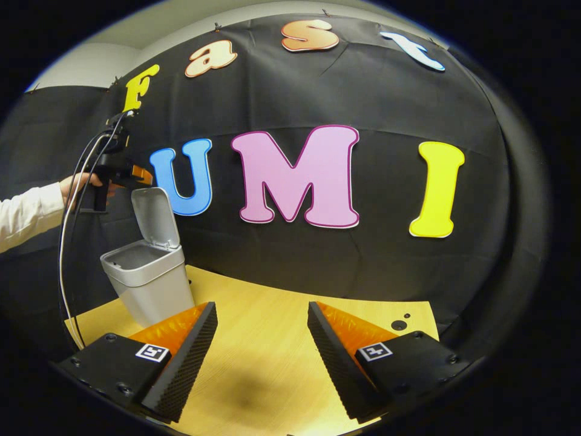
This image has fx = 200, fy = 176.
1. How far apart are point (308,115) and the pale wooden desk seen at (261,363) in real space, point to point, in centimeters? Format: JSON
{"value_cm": 78.3}
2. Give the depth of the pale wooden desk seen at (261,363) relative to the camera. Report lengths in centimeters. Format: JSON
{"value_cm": 37.6}
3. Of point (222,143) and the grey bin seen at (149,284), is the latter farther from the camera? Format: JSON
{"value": false}
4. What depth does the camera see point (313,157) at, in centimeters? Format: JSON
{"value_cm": 50.6}
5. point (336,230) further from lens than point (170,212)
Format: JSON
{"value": true}
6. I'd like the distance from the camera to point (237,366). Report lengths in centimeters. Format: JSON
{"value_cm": 35.8}
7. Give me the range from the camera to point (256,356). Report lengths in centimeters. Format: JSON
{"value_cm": 40.1}
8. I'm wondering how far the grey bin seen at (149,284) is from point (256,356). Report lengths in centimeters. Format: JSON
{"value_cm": 36.6}
